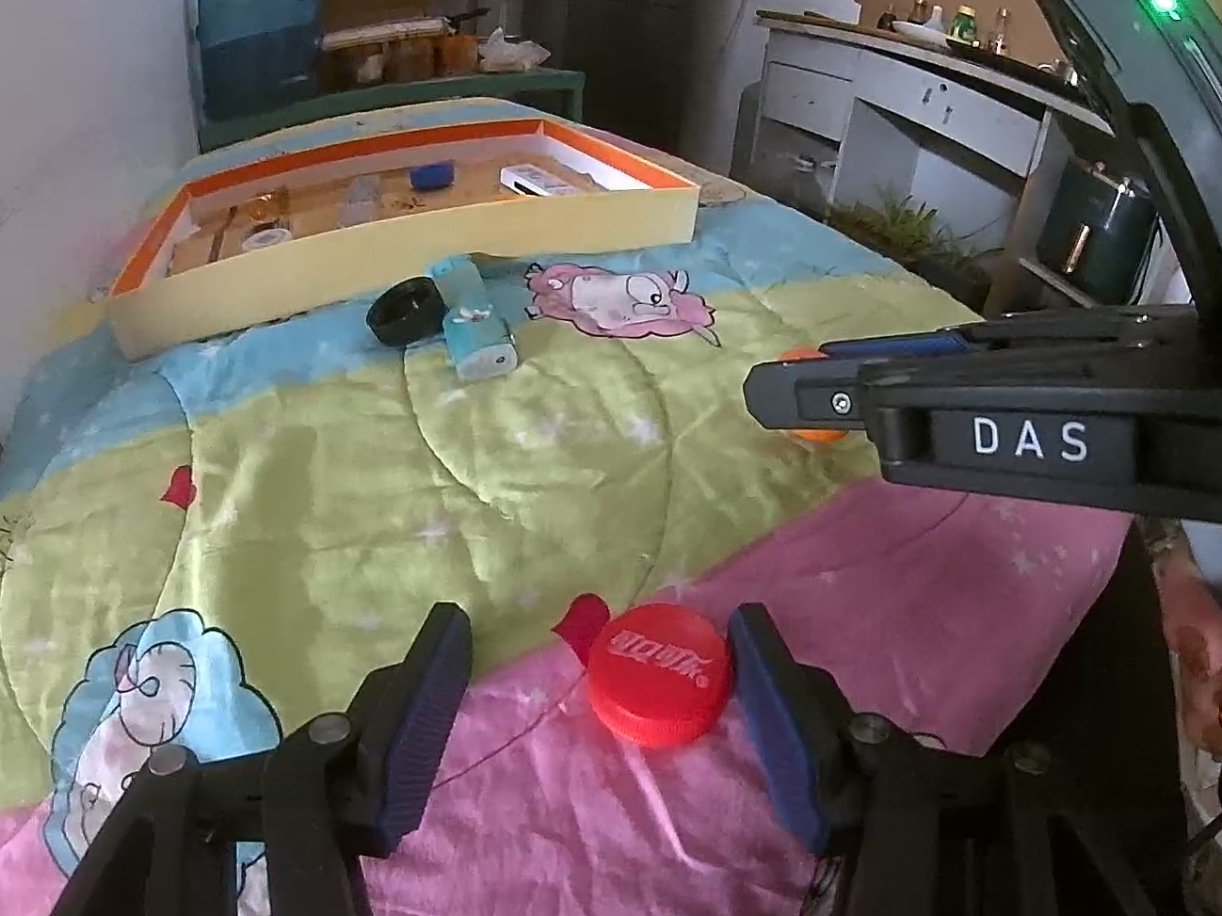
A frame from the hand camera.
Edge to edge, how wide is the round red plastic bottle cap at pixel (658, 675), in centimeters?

3 cm

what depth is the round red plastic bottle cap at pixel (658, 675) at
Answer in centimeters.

That's 11 cm.

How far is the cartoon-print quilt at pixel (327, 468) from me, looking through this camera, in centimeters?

Roughly 16 cm.

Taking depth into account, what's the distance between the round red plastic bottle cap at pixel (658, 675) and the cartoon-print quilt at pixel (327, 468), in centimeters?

roughly 11 cm

